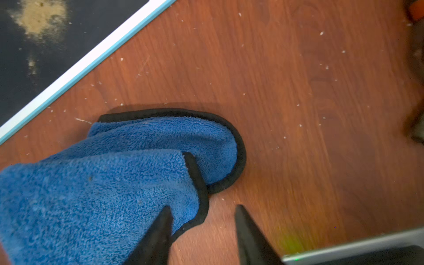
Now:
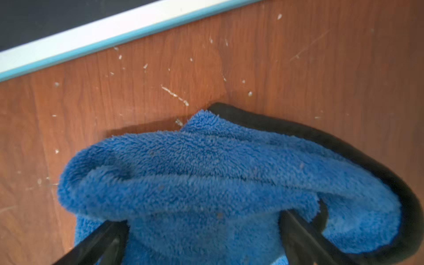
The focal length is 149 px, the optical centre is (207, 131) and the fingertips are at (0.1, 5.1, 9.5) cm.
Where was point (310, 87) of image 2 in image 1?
[153, 88]
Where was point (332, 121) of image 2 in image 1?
[175, 102]
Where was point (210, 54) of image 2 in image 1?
[94, 92]
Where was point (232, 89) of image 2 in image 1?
[111, 106]
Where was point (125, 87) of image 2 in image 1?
[57, 126]
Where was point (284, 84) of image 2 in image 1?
[138, 92]
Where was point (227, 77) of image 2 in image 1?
[106, 100]
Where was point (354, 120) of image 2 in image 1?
[189, 96]
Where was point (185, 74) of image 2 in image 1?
[85, 107]
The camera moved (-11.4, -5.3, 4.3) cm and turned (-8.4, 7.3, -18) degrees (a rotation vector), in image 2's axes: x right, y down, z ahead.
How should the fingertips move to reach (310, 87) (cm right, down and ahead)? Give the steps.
In image 1: (153, 88)
Lens distortion: small
With the camera's turn undone = (153, 88) rotated by (8.4, -7.3, 18) degrees = (148, 40)
Disparity in x = 148 - 310 = -162 px
Pixels from centre = 148 - 207 = -59 px
Depth = (focal length * move right - pixels from centre * move ahead) / disparity = (149 * (-11.4) - (-59) * 4.3) / (-162) = (-1698.6 - (-253.7)) / (-162) = -1444.9 / (-162) = 8.9 cm
Right of the camera = (x - centre x) * depth / focal length = (310 - 207) * 8.9 / 149 = 6.2 cm
Down from the camera = (y - centre y) * depth / focal length = (87 - 131) * 8.9 / 149 = -2.6 cm
From the fingertips = (right, down, depth) - fingertips = (6.2, -2.6, 8.9) - (0.1, 5.1, 9.5) = (6.1, -7.7, -0.6) cm
Would closing now pinch that exact spot? no
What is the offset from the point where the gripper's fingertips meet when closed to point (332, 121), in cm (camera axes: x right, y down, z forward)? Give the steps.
In image 1: (175, 102)
Lens distortion: small
With the camera's turn undone = (175, 102) rotated by (8.4, -7.3, 18) degrees = (168, 65)
Disparity in x = 168 - 332 = -164 px
Pixels from centre = 168 - 207 = -39 px
Depth = (focal length * move right - pixels from centre * move ahead) / disparity = (149 * (-11.4) - (-39) * 4.3) / (-164) = (-1698.6 - (-167.7)) / (-164) = -1530.9 / (-164) = 9.3 cm
Right of the camera = (x - centre x) * depth / focal length = (332 - 207) * 9.3 / 149 = 7.8 cm
Down from the camera = (y - centre y) * depth / focal length = (121 - 131) * 9.3 / 149 = -0.6 cm
From the fingertips = (right, down, depth) - fingertips = (7.8, -0.6, 9.3) - (0.1, 5.1, 9.5) = (7.7, -5.7, -0.2) cm
Would closing now pinch that exact spot? no
